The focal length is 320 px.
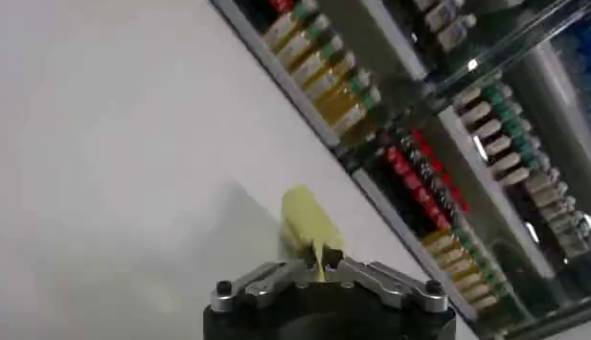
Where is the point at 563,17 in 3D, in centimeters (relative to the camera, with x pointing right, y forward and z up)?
(71.5, 83.7, 40.6)

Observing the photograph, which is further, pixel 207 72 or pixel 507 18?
pixel 507 18

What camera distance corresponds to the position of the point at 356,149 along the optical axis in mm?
1026

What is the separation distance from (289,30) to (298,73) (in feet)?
0.438

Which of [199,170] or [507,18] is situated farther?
[507,18]

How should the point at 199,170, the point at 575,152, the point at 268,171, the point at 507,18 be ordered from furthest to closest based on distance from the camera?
the point at 575,152 > the point at 507,18 > the point at 268,171 > the point at 199,170

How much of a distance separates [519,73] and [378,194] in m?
0.698

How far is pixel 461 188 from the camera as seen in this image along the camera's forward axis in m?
1.482

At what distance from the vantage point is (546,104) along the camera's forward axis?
1.156 meters

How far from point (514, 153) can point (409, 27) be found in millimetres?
590

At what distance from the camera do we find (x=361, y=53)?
1280 millimetres

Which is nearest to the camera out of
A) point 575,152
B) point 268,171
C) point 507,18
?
point 268,171

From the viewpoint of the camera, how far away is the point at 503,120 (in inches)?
43.05

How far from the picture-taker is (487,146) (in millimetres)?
1122

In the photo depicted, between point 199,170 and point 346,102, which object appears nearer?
point 199,170

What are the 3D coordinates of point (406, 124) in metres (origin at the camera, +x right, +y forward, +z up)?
(0.345, 0.977, 0.139)

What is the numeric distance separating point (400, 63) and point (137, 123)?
1240 mm

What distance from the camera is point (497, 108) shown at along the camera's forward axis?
1.084 metres

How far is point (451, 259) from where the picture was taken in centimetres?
126.0

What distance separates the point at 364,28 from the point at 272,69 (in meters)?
0.465

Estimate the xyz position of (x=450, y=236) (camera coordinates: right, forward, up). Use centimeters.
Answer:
(61.1, 122.6, -26.0)

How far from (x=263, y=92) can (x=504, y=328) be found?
55.22 inches

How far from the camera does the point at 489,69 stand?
0.900 meters
